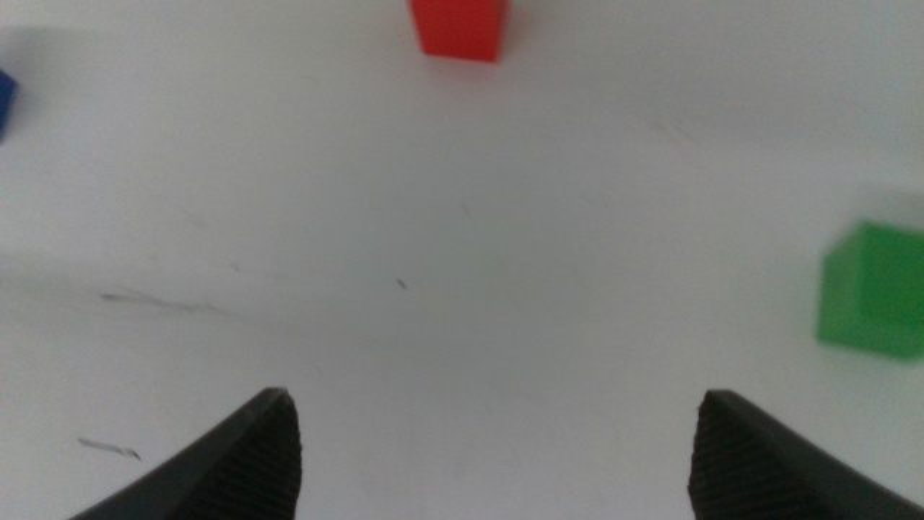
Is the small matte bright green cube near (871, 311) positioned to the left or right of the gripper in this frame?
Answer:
right
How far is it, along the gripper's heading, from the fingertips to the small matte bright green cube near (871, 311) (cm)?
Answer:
18.3
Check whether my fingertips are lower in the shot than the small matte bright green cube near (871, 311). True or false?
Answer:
True
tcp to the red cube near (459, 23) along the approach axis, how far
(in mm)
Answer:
332
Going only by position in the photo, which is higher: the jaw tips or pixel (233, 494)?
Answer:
The jaw tips
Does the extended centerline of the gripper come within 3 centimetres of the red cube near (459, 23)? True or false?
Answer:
False
